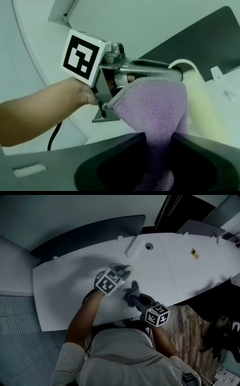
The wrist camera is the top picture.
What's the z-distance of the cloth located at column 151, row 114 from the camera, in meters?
0.098 m.
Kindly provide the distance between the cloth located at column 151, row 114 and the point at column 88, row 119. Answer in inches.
Around 37.8 in, point to point.
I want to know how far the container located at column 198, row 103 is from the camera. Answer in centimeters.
16.4 cm or so.
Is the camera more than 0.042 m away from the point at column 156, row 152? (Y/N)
Y
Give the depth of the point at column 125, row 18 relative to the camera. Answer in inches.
Somewhere near 26.6 in.
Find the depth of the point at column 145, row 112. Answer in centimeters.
Somewhere near 10.0 cm.
